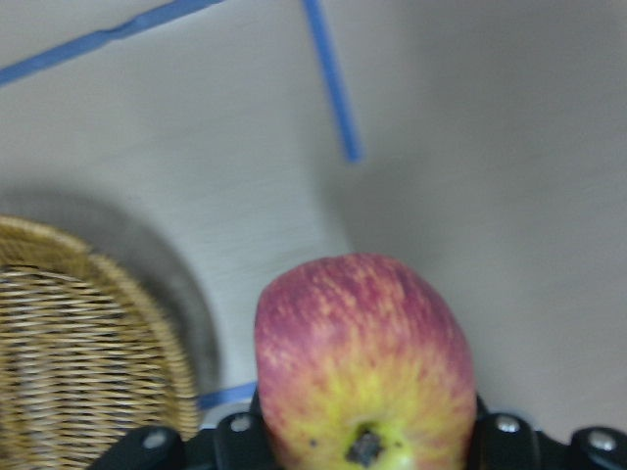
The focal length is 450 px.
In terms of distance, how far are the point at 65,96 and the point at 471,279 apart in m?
0.269

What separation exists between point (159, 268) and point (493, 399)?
21.5cm

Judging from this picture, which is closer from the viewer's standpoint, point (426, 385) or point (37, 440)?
point (426, 385)

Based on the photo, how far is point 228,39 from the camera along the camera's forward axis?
0.868 ft

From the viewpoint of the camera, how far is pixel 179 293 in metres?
0.283

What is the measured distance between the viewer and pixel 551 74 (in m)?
0.257

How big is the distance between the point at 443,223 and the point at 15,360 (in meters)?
0.282

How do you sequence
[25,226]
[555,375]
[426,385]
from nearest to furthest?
1. [426,385]
2. [25,226]
3. [555,375]

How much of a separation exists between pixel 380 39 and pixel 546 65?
95mm

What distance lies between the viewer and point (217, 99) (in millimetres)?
269

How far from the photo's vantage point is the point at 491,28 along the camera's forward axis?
255 millimetres

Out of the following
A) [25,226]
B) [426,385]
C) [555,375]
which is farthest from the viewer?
[555,375]

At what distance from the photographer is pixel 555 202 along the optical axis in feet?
0.872

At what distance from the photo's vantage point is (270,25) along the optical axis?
10.33 inches

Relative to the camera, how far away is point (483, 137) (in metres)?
0.263

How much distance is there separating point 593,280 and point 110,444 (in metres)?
0.318

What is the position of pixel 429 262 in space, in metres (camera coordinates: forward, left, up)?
(0.274, -0.068, -0.016)

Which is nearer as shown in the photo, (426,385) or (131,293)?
(426,385)

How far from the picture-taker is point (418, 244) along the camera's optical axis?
0.895 feet

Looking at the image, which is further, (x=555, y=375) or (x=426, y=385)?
(x=555, y=375)

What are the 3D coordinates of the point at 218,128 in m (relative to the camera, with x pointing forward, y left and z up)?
(0.271, 0.058, 0.064)

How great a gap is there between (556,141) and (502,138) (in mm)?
31

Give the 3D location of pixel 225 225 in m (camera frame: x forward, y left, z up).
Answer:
(0.278, 0.055, 0.007)
